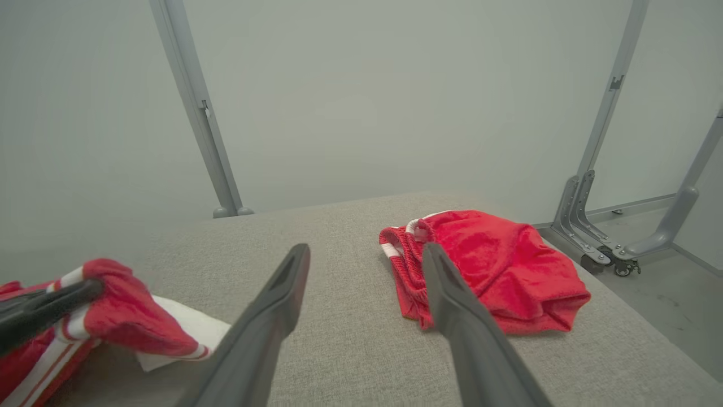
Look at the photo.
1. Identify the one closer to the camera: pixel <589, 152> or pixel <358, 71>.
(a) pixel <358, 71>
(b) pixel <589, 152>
a
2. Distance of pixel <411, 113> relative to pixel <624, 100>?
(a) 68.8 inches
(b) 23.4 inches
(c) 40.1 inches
b
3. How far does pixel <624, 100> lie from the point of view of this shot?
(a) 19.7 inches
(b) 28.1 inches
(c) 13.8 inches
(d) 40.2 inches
b
